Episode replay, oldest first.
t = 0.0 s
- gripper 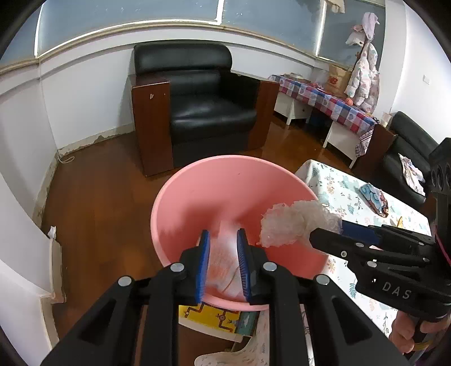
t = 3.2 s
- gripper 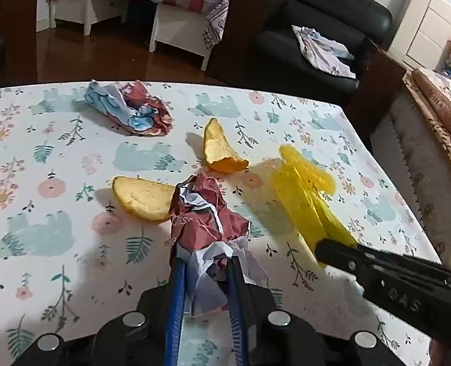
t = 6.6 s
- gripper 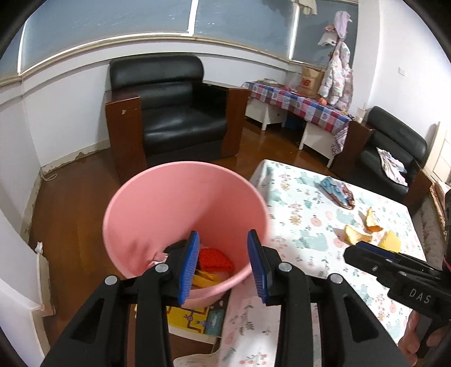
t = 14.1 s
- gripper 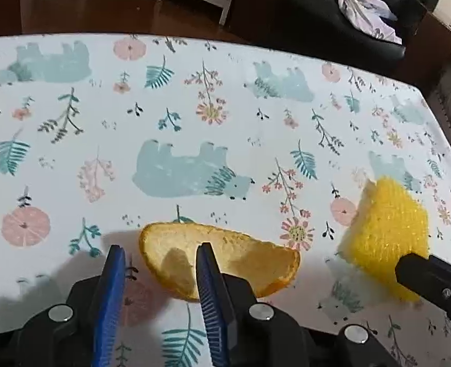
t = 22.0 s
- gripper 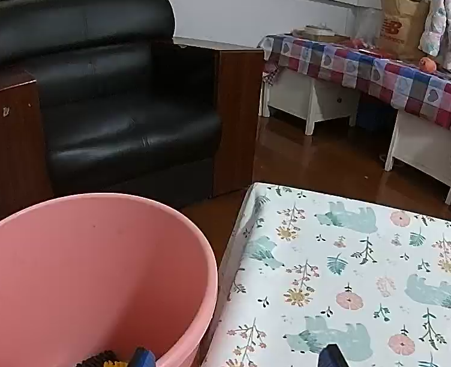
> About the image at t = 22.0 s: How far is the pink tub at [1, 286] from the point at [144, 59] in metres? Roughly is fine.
Just about 1.29 metres.
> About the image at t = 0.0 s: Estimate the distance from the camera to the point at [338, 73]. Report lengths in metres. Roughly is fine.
Maybe 1.21 metres.
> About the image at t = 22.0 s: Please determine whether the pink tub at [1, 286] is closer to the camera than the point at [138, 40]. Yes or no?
Yes.
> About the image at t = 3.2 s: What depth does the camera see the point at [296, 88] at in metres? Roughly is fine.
About 1.29 metres from the camera.
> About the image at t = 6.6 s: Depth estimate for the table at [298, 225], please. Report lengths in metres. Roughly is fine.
The table at [298, 225] sits about 0.27 metres away.
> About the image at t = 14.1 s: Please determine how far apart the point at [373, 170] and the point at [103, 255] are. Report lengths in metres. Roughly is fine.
Somewhere around 0.20 metres.
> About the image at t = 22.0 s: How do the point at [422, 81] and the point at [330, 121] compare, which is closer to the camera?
The point at [422, 81].
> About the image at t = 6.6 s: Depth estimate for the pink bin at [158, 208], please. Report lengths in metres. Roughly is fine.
It's about 0.31 metres away.
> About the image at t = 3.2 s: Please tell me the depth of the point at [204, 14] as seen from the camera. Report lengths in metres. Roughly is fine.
1.28 metres.
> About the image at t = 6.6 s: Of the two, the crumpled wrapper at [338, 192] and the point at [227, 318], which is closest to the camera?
The point at [227, 318] is nearer the lens.
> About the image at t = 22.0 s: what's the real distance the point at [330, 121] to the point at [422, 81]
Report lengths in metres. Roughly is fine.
I get 0.84 metres.
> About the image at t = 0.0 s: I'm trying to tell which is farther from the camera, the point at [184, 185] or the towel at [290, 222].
Farther: the point at [184, 185]
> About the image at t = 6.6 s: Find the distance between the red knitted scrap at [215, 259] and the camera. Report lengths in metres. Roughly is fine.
It's about 0.35 metres away.
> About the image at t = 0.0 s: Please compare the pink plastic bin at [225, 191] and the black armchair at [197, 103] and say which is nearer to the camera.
Closer: the pink plastic bin
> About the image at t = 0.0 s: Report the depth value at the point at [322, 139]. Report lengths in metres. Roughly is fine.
Somewhere near 1.68 metres.
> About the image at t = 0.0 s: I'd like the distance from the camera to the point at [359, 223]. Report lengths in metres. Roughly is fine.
Roughly 0.25 metres from the viewpoint.
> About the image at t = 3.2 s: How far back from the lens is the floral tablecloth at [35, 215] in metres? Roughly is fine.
It's about 0.18 metres away.
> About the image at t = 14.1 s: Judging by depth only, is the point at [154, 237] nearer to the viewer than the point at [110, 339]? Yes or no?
No.
